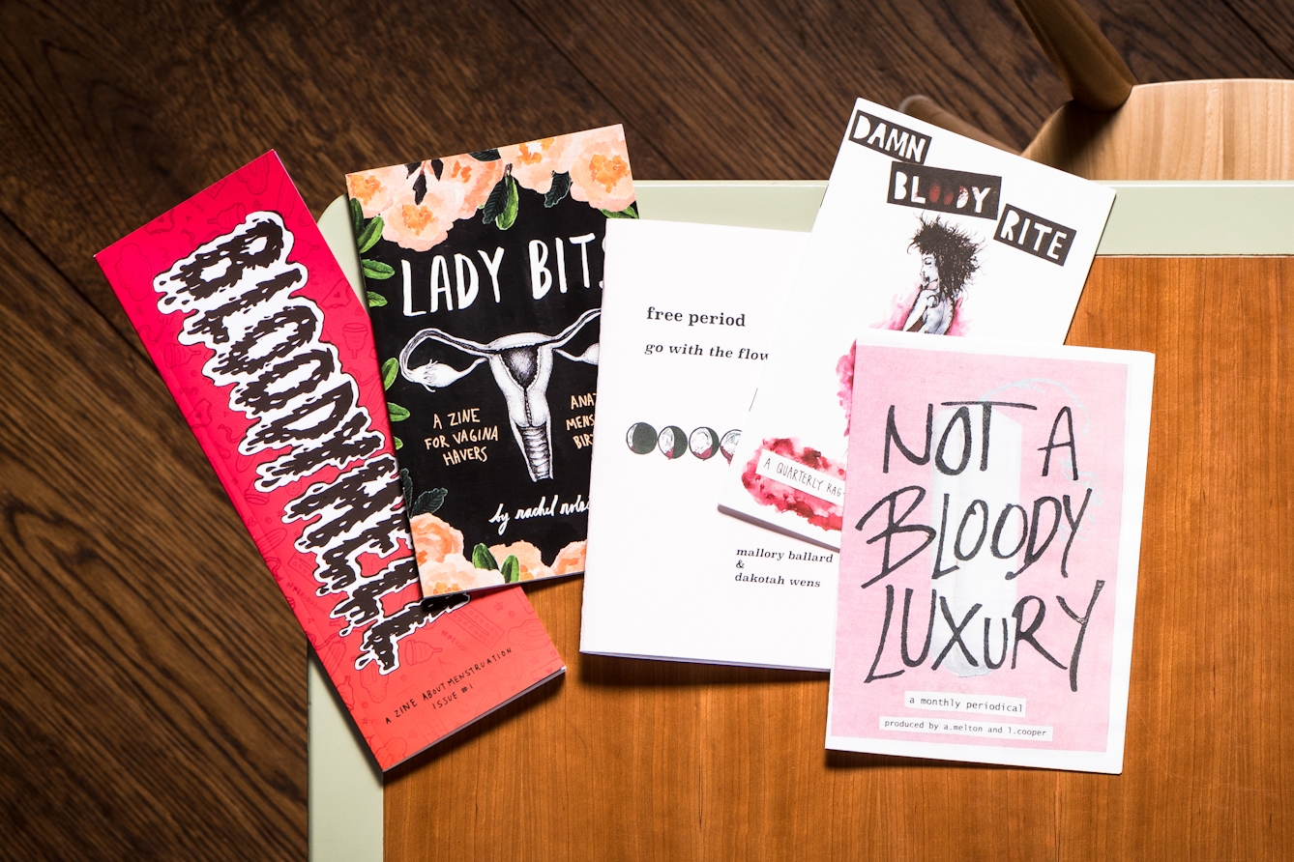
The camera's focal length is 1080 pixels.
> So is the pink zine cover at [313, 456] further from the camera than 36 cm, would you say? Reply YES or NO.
YES
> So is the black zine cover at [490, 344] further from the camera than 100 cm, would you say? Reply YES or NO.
NO
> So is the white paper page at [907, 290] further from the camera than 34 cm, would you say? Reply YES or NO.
YES
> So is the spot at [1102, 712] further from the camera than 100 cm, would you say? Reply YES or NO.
NO
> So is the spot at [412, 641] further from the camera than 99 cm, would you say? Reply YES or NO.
NO
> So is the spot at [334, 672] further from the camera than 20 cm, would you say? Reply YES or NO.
YES
